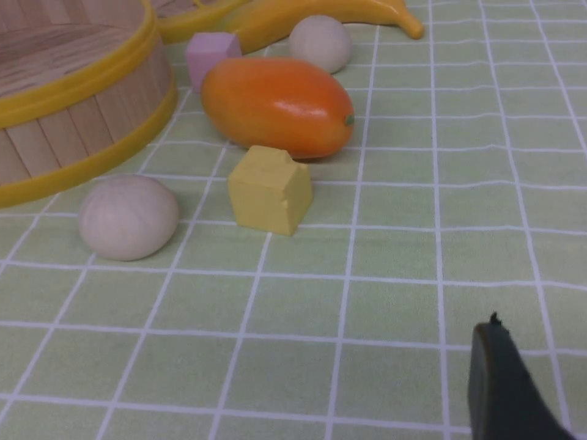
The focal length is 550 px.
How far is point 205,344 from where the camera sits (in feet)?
0.889

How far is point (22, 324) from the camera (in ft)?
0.969

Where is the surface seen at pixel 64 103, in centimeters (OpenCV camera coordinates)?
(-13.7, -7.0, 34.8)

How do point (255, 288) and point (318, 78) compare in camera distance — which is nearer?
point (255, 288)

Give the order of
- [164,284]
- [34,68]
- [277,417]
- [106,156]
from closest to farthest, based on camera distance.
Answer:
[277,417], [164,284], [106,156], [34,68]

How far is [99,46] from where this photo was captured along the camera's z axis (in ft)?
1.540

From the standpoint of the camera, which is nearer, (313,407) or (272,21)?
(313,407)

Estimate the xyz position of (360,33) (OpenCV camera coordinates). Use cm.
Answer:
(6.1, -17.0, 50.6)

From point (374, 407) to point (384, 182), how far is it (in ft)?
0.508

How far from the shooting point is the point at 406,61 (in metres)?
0.460

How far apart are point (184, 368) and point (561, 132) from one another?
0.926 feet

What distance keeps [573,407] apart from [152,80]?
332 millimetres

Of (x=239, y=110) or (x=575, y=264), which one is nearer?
(x=575, y=264)

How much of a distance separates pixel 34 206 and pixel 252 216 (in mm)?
148

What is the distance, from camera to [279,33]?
50.4 centimetres

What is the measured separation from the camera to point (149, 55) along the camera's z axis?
395 millimetres

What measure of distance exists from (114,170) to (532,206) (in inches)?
10.66

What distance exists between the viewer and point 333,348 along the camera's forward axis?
0.260m

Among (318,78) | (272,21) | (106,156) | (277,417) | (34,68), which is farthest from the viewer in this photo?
(272,21)

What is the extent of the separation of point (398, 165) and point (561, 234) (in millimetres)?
109

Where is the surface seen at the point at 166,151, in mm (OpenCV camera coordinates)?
(-88, -48, 397)

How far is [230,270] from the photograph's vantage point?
30.6 cm

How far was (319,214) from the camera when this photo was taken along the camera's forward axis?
0.332m
